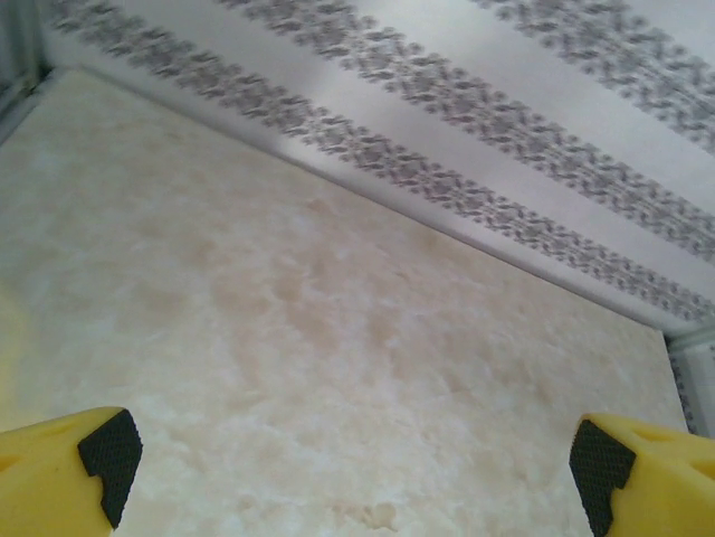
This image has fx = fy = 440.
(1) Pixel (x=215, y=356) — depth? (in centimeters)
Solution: Approximately 47.5 cm
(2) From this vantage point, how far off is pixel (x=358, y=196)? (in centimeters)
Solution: Approximately 67.8 cm
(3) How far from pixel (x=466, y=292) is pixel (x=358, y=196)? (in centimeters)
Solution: Approximately 22.4 cm
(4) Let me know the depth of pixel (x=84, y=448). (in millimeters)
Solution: Approximately 77 mm
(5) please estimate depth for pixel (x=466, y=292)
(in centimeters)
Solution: Approximately 68.4 cm
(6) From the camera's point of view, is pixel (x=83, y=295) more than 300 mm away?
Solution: Yes
